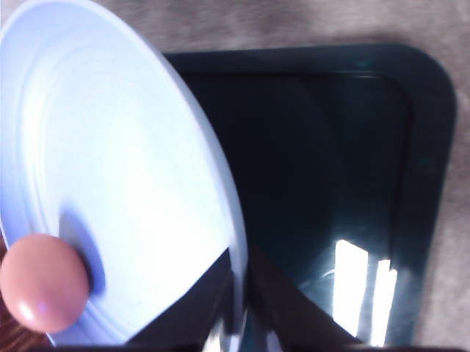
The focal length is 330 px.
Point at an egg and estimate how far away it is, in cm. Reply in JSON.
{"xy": [45, 285], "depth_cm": 16.8}
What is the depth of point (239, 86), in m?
0.145
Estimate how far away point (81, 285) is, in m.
0.184
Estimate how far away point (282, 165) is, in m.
0.141
